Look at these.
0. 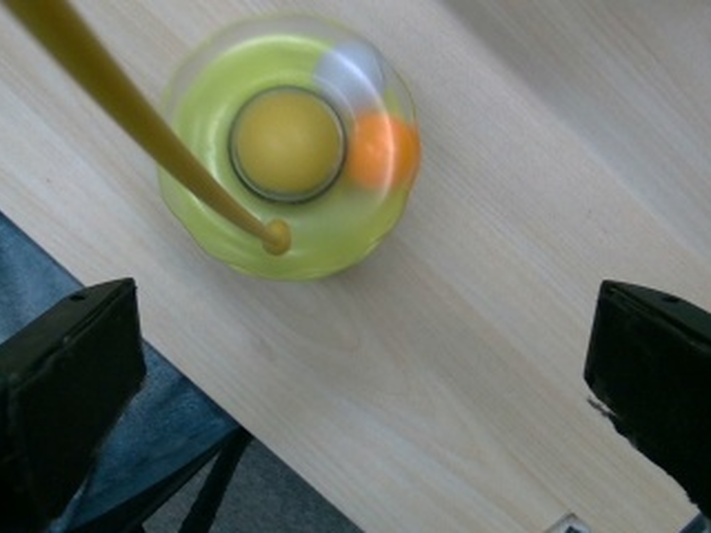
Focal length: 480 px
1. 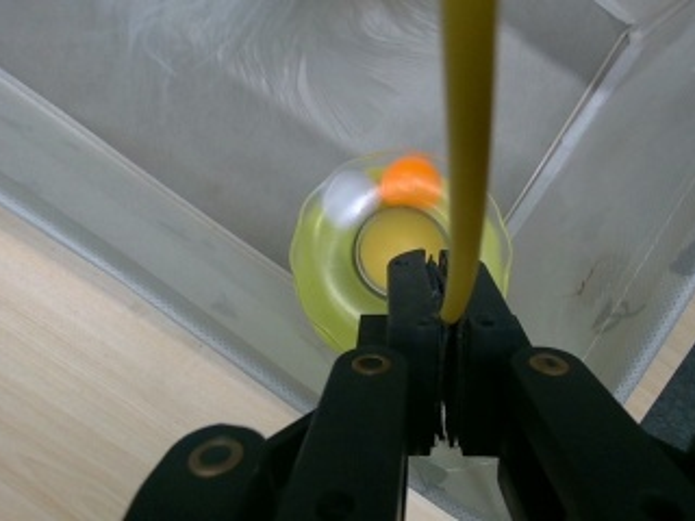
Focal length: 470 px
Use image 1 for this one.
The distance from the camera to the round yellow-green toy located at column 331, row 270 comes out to 6.5 in.
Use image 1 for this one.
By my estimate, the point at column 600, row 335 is 5.7 in from the camera.
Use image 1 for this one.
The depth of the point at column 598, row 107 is 11.7 in.
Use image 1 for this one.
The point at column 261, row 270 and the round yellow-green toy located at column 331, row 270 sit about 6.3 in from each other.
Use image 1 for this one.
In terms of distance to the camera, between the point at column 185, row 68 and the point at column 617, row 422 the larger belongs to the point at column 185, row 68.
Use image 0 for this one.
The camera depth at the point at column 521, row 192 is 8.4 in.
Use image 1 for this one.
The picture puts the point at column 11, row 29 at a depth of 13.0 in.
